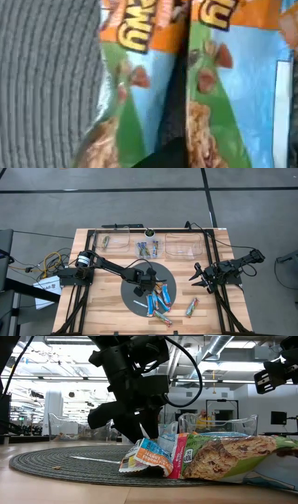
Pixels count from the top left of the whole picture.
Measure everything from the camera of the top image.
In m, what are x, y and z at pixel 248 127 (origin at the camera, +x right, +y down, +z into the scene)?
(0.029, 0.013, 0.091)

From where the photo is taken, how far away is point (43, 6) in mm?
163

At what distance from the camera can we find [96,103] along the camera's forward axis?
146mm

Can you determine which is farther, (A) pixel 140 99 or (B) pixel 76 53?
(B) pixel 76 53

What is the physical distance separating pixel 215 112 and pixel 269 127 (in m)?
0.017

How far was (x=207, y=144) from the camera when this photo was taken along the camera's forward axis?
0.095m

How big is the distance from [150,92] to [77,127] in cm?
5.5

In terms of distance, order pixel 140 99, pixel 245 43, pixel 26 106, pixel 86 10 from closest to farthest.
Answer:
pixel 245 43, pixel 140 99, pixel 86 10, pixel 26 106

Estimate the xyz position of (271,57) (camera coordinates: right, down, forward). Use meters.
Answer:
(0.035, -0.008, 0.090)

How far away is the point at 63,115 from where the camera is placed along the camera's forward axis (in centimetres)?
15.8

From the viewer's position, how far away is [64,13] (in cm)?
15.5

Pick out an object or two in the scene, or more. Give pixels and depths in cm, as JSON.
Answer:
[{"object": "green-tan-orange bar", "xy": [234, 114], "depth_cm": 9.2}]

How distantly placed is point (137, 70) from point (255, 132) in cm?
4.4

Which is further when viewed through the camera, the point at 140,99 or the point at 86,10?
the point at 86,10

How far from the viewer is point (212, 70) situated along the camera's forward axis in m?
0.093

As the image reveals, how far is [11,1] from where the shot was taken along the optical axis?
0.171m

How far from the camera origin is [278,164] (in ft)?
0.302
